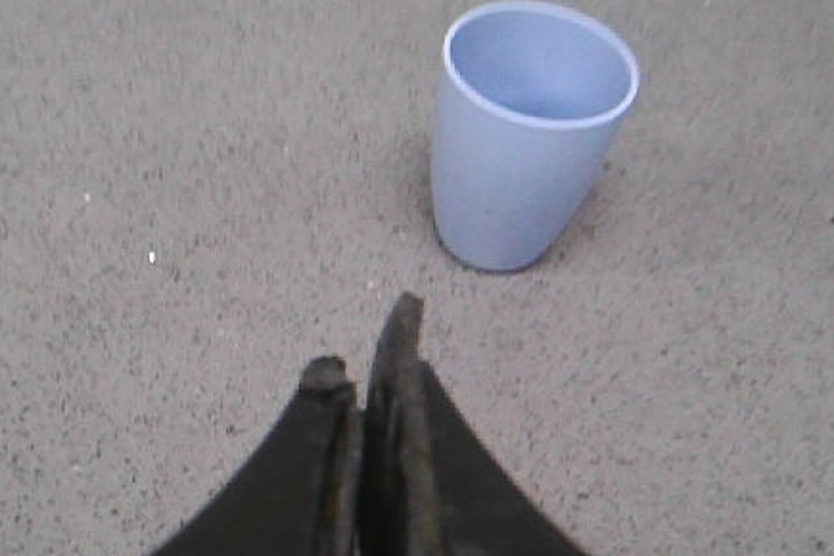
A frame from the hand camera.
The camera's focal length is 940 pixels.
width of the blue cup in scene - 2.7 inches
